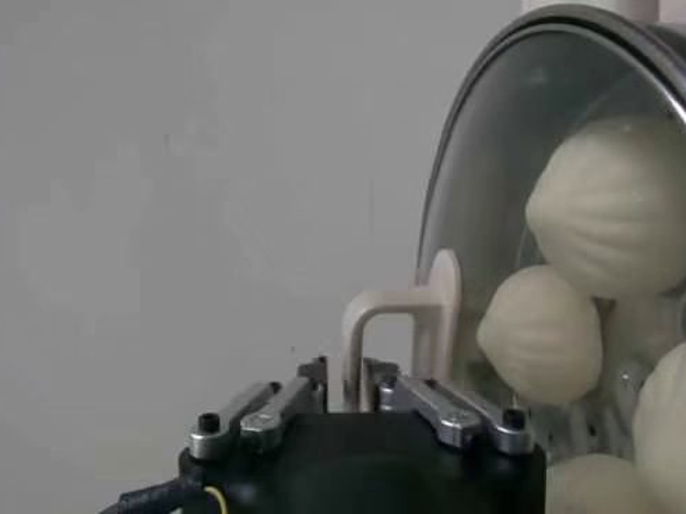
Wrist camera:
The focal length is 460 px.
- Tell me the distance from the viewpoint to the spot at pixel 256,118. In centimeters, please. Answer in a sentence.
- The camera sees the spot at pixel 256,118 at a depth of 46.9cm.
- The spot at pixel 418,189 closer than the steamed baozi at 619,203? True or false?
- False.
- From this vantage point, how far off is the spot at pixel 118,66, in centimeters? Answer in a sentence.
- The range from the camera to the spot at pixel 118,66 is 46.3cm.
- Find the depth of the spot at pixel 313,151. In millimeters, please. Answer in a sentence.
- The spot at pixel 313,151 sits 475mm from the camera.
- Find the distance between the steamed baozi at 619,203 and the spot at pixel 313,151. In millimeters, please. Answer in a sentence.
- The segment joining the steamed baozi at 619,203 and the spot at pixel 313,151 has a length of 332mm.
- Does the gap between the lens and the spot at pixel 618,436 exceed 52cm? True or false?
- False.
